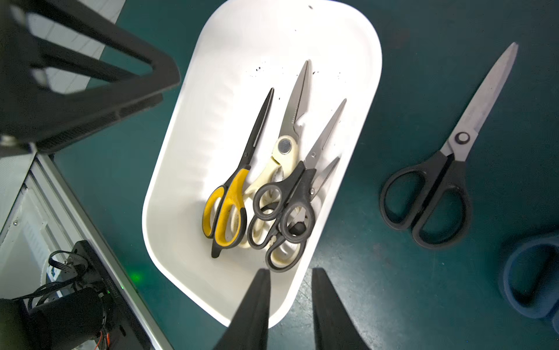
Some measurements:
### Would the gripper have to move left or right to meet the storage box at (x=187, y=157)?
That's left.

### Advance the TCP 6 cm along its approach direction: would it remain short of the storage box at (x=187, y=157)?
Yes.

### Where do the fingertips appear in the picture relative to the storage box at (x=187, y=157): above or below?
The fingertips appear below the storage box at (x=187, y=157) in the picture.

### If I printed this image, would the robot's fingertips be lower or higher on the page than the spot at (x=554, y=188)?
In the image, the robot's fingertips appear lower than the spot at (x=554, y=188).

